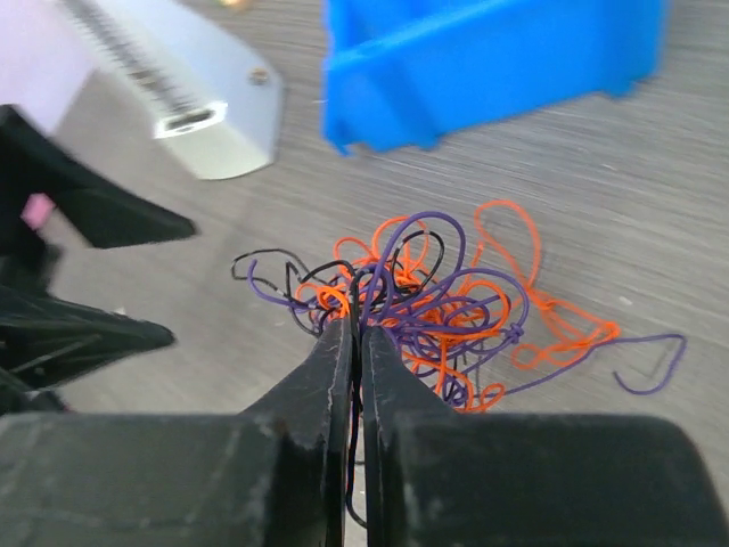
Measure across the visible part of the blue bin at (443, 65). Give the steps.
True size ≈ 20.9 cm
Edge pixels: (326, 76), (645, 76)
Size in the image = 645 - 326 = 319 px
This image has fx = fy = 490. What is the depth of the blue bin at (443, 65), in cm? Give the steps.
Depth = focal length × true size / size in the image = 490 × 20.9 / 319 = 32.1 cm
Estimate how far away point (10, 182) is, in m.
0.27
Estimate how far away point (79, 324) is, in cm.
24.7
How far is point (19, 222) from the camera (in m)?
0.28
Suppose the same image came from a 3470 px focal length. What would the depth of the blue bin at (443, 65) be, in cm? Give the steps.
Depth = focal length × true size / size in the image = 3470 × 20.9 / 319 = 227.3 cm
